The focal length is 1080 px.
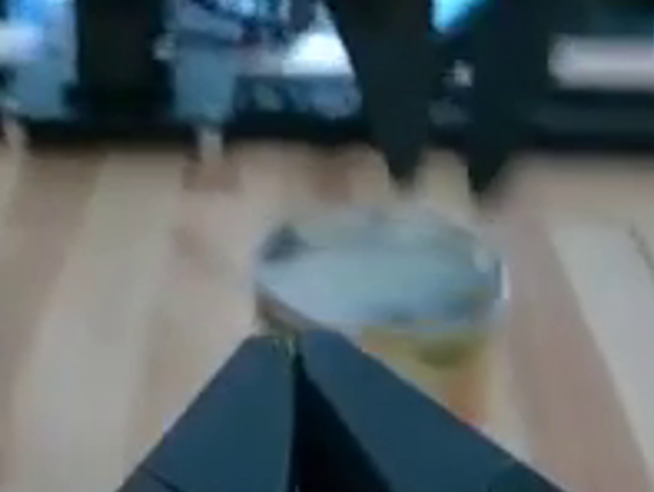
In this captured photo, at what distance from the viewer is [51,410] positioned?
385mm

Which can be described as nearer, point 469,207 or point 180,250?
point 180,250

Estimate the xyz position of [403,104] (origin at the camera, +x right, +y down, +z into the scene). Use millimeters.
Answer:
(20, -39, 296)

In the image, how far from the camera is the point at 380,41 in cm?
30.0

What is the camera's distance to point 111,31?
1.875 feet

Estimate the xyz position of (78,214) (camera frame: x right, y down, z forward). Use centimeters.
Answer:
(-12.2, -1.6, 51.5)

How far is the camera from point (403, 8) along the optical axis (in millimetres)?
294

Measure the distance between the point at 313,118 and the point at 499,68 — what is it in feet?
0.948

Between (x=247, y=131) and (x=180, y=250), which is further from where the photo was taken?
(x=247, y=131)

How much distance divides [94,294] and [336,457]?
38.4 centimetres

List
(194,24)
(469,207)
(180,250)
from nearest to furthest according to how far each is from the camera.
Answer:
(180,250) → (469,207) → (194,24)

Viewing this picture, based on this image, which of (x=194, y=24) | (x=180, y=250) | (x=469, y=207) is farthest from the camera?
(x=194, y=24)

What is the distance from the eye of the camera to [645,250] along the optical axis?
1.722 ft

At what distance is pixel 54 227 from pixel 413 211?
175mm

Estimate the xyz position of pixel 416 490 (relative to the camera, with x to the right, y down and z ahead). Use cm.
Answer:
(0.6, 1.6, 7.4)

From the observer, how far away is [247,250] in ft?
1.634

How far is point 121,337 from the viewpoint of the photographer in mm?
428

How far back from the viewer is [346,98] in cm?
60.6

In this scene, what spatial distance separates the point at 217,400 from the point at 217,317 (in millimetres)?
362

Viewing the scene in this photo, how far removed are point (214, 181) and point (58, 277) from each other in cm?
12.1

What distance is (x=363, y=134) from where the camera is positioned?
23.58 inches

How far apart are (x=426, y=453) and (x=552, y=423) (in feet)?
1.107

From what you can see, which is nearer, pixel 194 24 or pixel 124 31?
pixel 124 31
